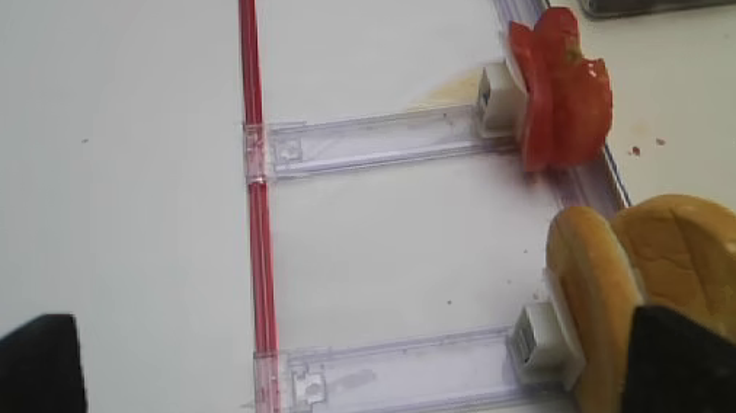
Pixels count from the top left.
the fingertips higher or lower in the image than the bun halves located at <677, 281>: Lower.
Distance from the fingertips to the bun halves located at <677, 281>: 20.1 centimetres.
